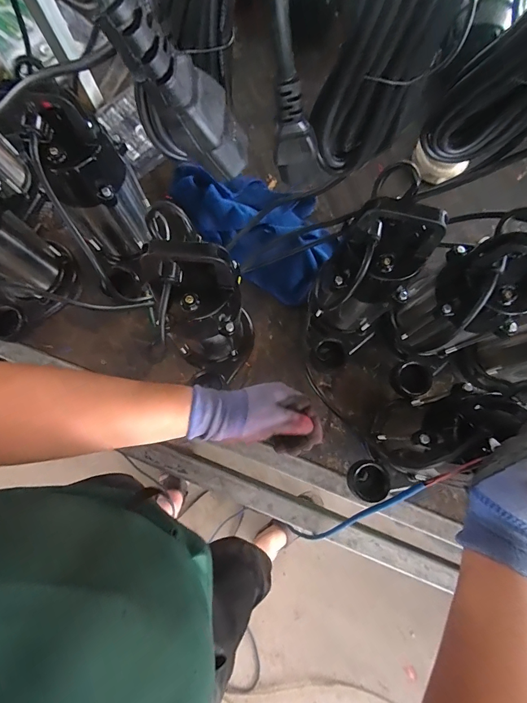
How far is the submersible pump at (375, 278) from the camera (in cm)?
44.6
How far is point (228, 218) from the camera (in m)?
0.600
